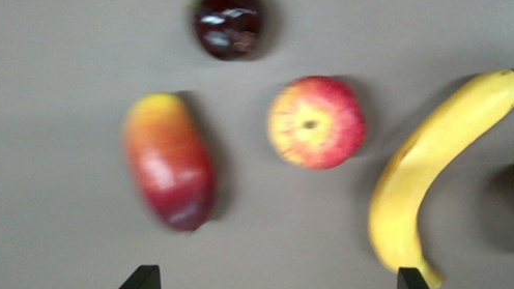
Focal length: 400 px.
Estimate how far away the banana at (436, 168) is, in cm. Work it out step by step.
Physical span ≈ 17.0 cm
Endpoints: (392, 271), (477, 75)
Apparent span = √((477 − 392)² + (271 − 75)²) = 214 px
Distance = focal length × physical span / apparent span = 400 × 17.0 / 214 = 31.8 cm
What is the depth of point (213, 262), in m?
0.391
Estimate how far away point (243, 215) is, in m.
0.377
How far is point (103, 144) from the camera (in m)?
0.390
